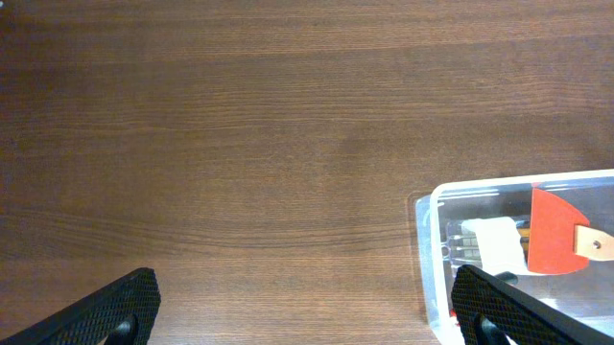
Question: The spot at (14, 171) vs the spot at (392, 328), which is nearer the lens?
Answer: spot at (392, 328)

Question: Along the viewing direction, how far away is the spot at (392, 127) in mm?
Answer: 418

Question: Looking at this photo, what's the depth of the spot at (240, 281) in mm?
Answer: 404

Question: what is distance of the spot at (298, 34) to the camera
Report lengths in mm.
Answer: 447

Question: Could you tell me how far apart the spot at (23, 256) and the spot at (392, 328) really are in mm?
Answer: 508

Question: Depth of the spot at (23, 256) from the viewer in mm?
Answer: 428

